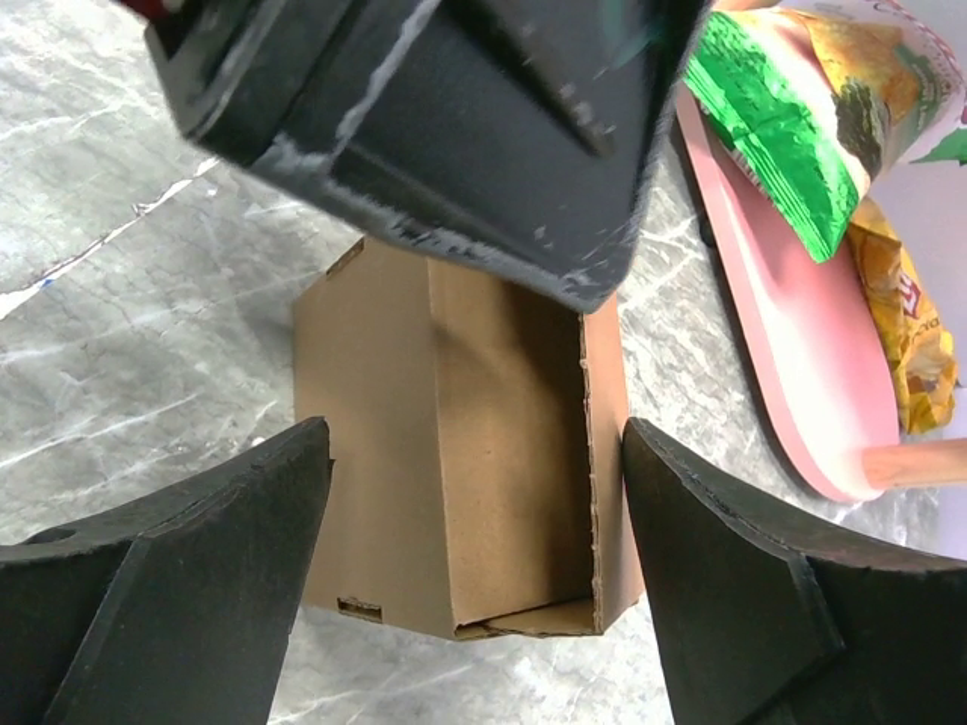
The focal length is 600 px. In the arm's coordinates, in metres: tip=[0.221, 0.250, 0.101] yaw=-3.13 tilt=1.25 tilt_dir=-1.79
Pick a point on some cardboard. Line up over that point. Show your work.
Cardboard: at (472, 399)
Where the gripper would land: (473, 432)
Offset right in the image ≈ -0.005 m
Offset up in the image ≈ 0.006 m
Image right, in the arm's axes = (cos(yaw), sin(yaw)) = (cos(-3.13), sin(-3.13)) = (-1.000, -0.012)
Image up, in the arm's axes = (-sin(yaw), cos(yaw)) = (0.012, -1.000)
Move = offset right × image right + offset up × image up = -0.005 × (-1.000, -0.012) + 0.006 × (0.012, -1.000) = (0.005, -0.006) m
Target = tip + move = (0.221, 0.250) + (0.005, -0.006) = (0.226, 0.244) m
Length of the move = √(0.005² + (-0.006)²) = 0.008 m
Lined up before moving (within 0.02 m)? 0.008 < 0.02, so yes
